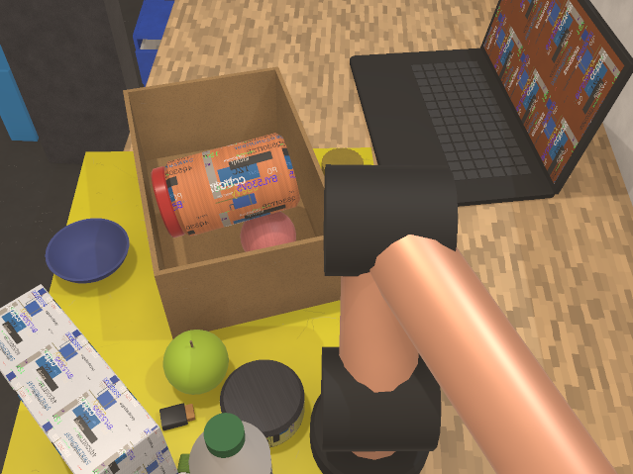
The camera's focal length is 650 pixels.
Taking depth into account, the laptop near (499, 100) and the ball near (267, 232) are 46.7 cm apart.
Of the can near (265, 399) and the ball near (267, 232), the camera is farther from the ball.
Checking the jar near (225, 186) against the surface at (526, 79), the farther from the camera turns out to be the surface at (526, 79).
